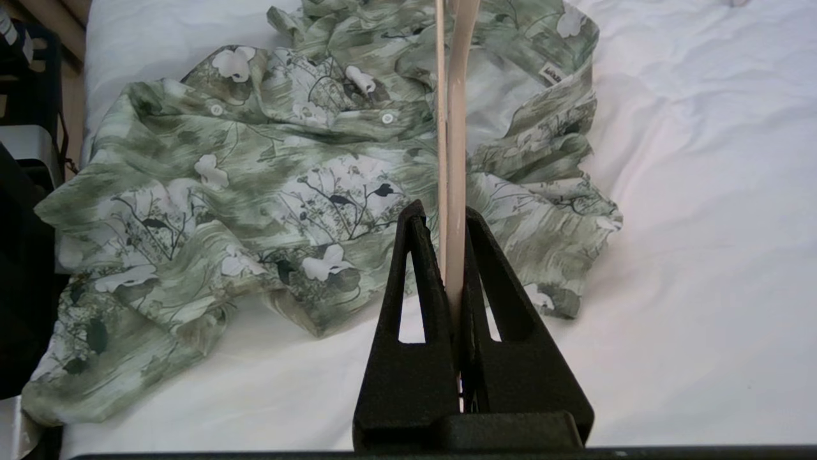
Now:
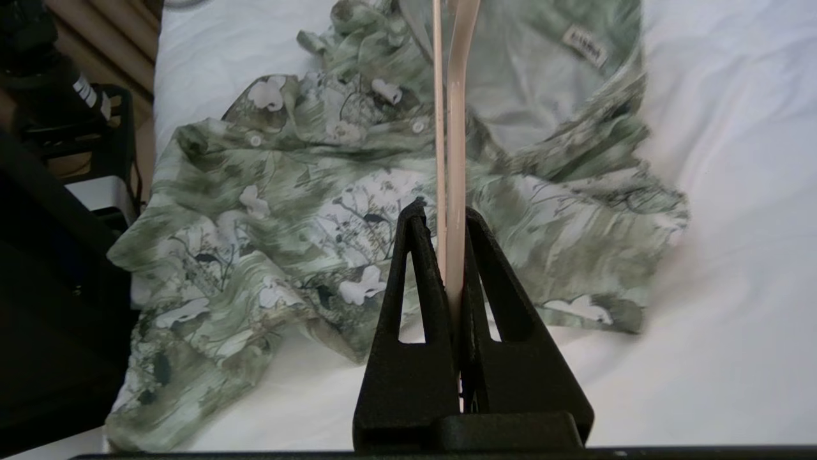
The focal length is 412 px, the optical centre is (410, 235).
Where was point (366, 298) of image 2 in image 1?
[331, 274]
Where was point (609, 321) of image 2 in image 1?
[552, 306]
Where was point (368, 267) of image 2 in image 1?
[332, 246]
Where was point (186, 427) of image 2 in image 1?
[125, 397]
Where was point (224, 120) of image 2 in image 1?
[184, 83]
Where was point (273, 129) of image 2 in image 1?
[235, 100]
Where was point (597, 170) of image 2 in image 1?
[547, 177]
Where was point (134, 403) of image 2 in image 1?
[60, 372]
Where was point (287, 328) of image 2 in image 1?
[245, 300]
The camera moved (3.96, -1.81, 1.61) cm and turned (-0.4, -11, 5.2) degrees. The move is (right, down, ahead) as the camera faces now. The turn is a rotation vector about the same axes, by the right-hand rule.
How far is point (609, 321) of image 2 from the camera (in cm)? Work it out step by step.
In image 1: (552, 306)
Lens distortion: small
With the camera's turn undone = (552, 306) rotated by (0.4, 11, -5.2) degrees = (654, 291)
Parallax in x = 654 − 609 = 45 px
Pixels from centre = 654 − 410 = 244 px
Depth = (focal length × move right − pixels from centre × move ahead) / parallax = (412 × 3.96 − 244 × 1.61) / 45 = (1631.52 − 392.84) / 45 = 1238.68 / 45 = 27.5 cm
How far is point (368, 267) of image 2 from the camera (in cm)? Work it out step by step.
In image 1: (332, 246)
Lens distortion: small
With the camera's turn undone = (332, 246) rotated by (0.4, 11, -5.2) degrees = (413, 246)
Parallax in x = 413 − 368 = 45 px
Pixels from centre = 413 − 410 = 3 px
Depth = (focal length × move right − pixels from centre × move ahead) / parallax = (412 × 3.96 − 3 × 1.61) / 45 = (1631.52 − 4.83) / 45 = 1626.69 / 45 = 36.1 cm
